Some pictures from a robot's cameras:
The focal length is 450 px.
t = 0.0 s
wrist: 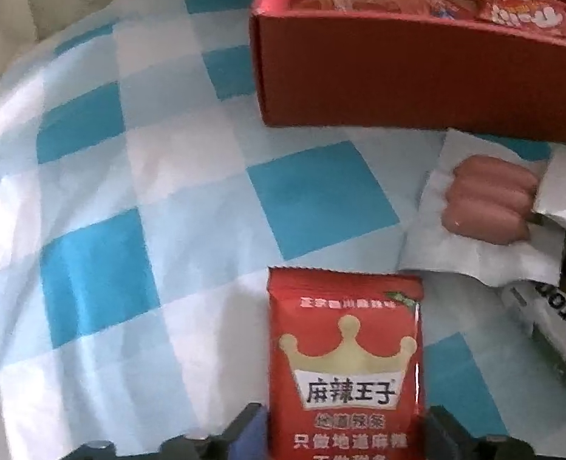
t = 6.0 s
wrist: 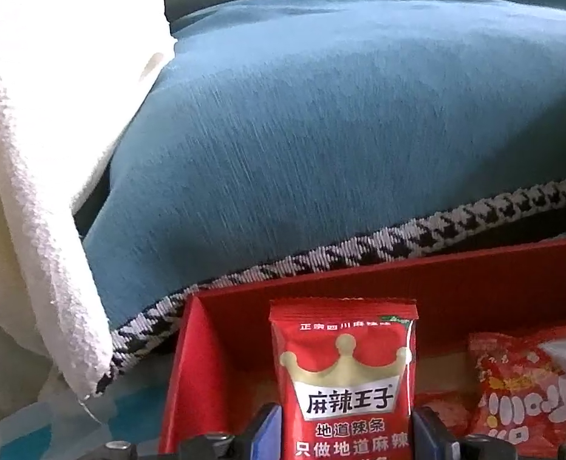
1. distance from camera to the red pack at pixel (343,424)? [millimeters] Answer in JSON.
{"estimate_mm": 137}
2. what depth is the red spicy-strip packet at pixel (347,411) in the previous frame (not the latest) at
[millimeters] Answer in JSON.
{"estimate_mm": 140}
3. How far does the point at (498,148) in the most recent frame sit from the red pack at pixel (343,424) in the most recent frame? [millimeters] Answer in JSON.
{"estimate_mm": 195}
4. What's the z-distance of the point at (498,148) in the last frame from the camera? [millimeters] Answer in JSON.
{"estimate_mm": 250}
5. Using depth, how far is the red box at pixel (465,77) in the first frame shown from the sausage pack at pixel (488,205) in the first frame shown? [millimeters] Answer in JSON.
{"estimate_mm": 66}
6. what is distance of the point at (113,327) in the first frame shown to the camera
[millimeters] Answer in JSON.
{"estimate_mm": 178}
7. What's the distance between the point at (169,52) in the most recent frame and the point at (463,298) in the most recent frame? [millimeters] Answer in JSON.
{"estimate_mm": 332}
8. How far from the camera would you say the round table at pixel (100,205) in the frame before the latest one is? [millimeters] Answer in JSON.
{"estimate_mm": 213}
